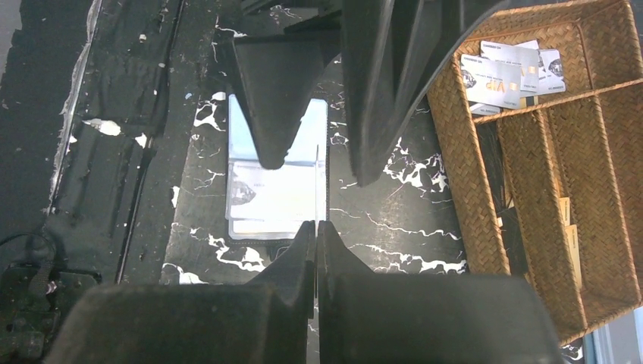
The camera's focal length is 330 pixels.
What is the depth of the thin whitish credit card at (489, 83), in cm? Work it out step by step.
Physical size ≈ 5.3 cm
Opposite edges: (486, 103), (493, 61)
Size in the image = √((493 - 486)² + (103 - 61)²) = 43 px
Depth = focal length · physical size / size in the image = 330 · 5.3 / 43 = 40.7 cm
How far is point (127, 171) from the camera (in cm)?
30.2
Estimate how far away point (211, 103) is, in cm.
31.9
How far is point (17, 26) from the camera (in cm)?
27.9
